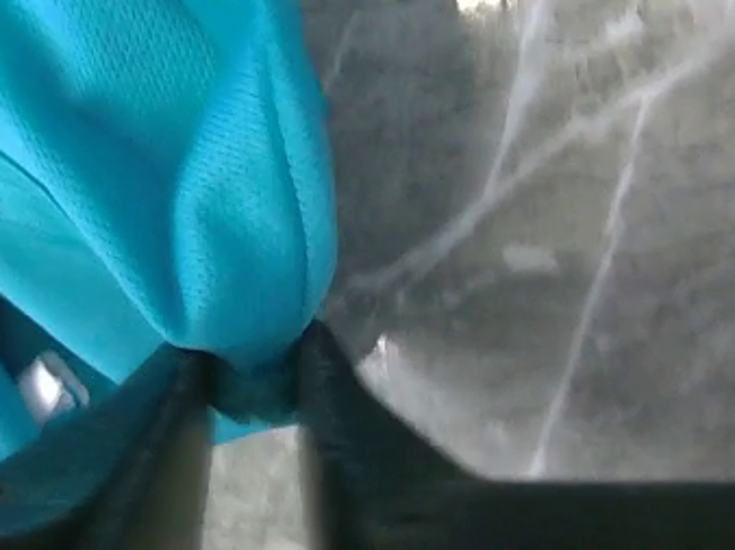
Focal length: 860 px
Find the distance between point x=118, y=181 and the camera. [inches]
It's 5.3 inches away.

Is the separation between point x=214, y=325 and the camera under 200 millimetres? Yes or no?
Yes.

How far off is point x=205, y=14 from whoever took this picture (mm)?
It's 134 millimetres away.

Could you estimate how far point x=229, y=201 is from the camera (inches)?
Roughly 5.0 inches.

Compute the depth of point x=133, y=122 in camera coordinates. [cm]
Approximately 13.8 centimetres.

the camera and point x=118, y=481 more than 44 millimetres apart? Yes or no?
Yes.

